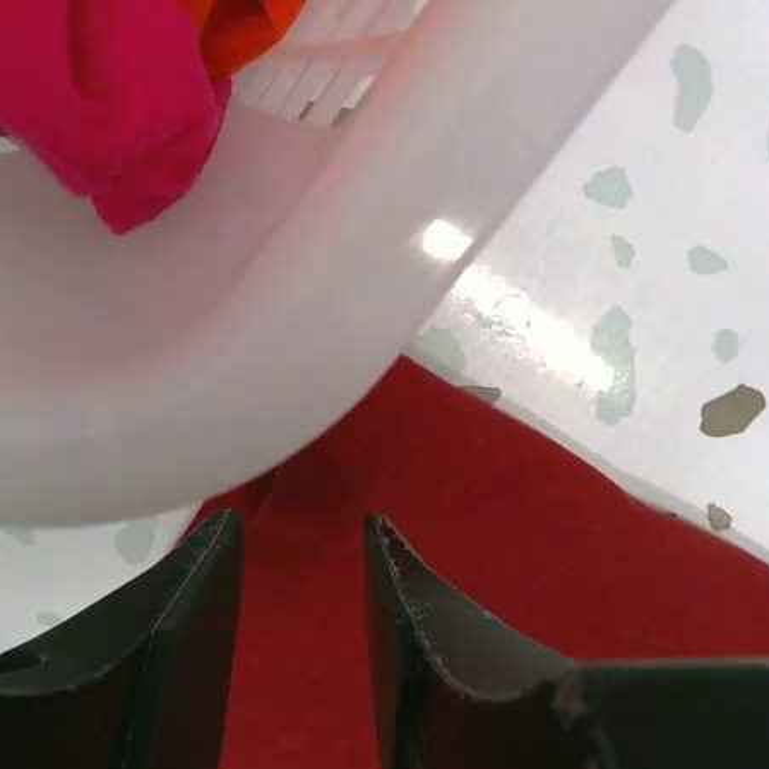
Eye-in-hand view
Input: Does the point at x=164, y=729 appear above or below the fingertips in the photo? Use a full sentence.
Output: In the photo, the point at x=164, y=729 is below the fingertips.
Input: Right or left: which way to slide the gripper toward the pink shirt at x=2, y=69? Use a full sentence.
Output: To bring the tool in line with the pink shirt at x=2, y=69, nudge it left.
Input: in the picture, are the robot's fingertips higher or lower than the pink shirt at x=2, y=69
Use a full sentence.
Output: In the picture, the robot's fingertips appear lower than the pink shirt at x=2, y=69.
